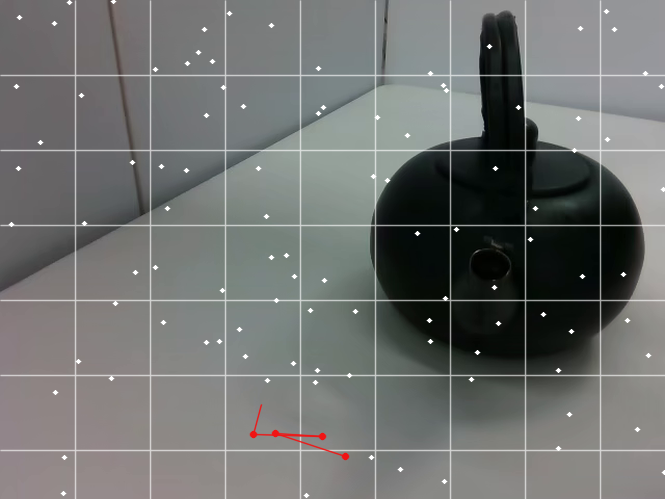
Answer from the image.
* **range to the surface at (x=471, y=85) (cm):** 72
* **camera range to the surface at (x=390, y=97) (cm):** 71
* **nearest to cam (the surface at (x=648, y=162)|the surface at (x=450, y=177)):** surface at (x=450, y=177)
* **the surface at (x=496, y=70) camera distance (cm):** 27
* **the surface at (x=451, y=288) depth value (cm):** 28
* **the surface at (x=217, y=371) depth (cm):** 31
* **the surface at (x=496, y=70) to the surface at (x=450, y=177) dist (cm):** 5
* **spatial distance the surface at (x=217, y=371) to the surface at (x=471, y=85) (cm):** 52
